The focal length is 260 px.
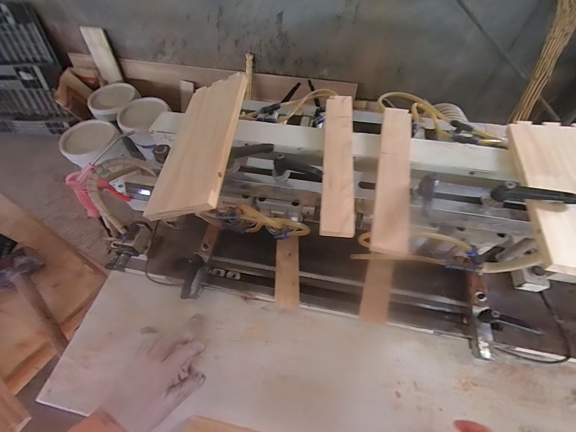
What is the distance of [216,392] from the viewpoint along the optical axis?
443mm

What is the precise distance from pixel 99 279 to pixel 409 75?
6.011 feet

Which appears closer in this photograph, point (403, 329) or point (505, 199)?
point (505, 199)

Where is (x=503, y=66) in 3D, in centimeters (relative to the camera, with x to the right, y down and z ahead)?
(121.3, -84.4, 146.6)

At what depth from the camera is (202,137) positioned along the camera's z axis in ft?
1.378

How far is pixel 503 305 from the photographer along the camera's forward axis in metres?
0.493

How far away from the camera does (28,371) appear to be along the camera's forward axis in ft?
1.786

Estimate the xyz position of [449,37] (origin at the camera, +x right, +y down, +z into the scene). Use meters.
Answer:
(0.893, -0.987, 1.437)

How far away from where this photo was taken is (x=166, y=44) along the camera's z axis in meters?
1.670

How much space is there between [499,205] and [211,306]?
52.4 cm

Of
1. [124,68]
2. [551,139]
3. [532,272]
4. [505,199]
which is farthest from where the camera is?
[124,68]

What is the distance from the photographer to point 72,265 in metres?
0.620

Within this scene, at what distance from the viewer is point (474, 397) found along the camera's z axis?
442 mm

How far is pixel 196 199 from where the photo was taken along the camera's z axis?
0.340 meters

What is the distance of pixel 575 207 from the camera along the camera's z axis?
340 mm

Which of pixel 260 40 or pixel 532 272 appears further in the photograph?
pixel 260 40

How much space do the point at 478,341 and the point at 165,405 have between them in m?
0.505

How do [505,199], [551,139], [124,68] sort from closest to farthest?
[505,199] → [551,139] → [124,68]

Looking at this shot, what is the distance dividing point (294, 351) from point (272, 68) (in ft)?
5.431

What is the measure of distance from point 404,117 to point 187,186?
15.32 inches

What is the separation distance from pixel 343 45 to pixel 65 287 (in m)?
1.668

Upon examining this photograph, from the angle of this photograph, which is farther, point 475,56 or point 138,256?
point 475,56

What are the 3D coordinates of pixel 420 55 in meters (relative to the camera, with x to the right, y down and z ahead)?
(0.773, -0.932, 1.514)
